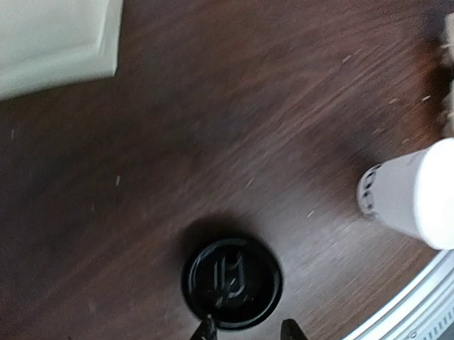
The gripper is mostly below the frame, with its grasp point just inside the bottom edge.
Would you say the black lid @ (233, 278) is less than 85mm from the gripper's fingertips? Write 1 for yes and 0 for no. 0
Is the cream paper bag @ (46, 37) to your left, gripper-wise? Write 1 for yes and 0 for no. 1
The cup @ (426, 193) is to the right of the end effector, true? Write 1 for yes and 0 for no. 1
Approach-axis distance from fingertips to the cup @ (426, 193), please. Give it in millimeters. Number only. 93
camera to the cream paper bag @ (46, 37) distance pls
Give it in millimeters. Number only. 153
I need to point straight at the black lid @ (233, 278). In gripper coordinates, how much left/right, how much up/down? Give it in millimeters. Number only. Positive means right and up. (-15, -89)
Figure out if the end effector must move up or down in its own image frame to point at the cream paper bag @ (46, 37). up
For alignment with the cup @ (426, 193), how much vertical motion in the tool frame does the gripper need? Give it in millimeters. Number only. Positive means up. +13
